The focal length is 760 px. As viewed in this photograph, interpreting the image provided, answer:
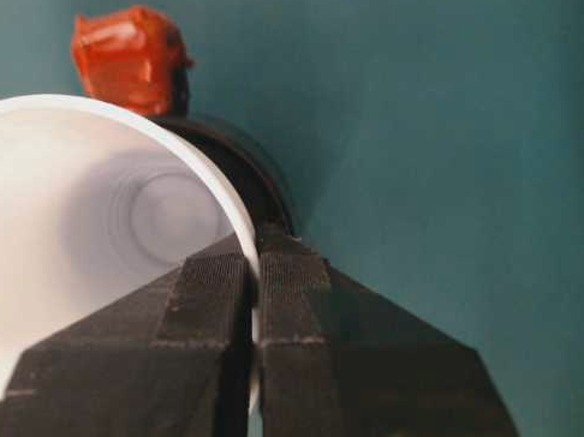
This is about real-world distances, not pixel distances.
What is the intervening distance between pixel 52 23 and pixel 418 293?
5.81 inches

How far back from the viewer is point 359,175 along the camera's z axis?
0.246 meters

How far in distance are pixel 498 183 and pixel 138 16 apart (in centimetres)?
12.9

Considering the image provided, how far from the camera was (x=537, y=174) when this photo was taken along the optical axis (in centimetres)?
24.5

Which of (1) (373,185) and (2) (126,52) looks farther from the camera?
(1) (373,185)

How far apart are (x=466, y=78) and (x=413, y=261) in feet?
0.201

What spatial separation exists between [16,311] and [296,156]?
0.389ft

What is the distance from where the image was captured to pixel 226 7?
240mm

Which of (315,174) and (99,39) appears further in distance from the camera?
(315,174)

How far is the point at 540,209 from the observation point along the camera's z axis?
0.246 metres

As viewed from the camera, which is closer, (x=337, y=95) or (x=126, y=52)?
(x=126, y=52)

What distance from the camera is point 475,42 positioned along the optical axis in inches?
9.43

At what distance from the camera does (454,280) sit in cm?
25.0

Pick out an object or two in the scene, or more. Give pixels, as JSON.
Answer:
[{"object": "cup", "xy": [42, 252]}, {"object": "holder", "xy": [258, 174]}]

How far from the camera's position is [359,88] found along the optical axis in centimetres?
24.2

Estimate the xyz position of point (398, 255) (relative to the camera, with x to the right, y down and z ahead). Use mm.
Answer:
(35, 12, 249)

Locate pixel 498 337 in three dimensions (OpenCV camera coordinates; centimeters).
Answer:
(7.0, 4.0, 25.2)

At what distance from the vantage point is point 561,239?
0.812 ft
